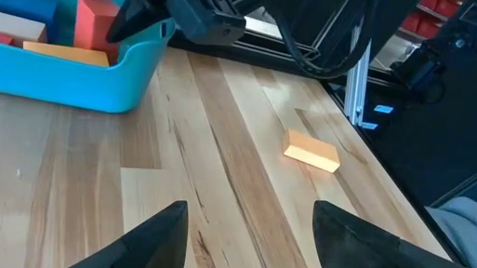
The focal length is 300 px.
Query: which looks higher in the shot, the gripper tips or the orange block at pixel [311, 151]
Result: The orange block at pixel [311, 151].
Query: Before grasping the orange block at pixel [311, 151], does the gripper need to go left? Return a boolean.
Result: False
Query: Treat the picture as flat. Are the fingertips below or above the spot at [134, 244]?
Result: Above.
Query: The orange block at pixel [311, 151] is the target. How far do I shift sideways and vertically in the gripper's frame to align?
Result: 7.8 centimetres right, 4.0 centimetres down.
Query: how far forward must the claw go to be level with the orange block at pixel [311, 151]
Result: 20.3 centimetres.
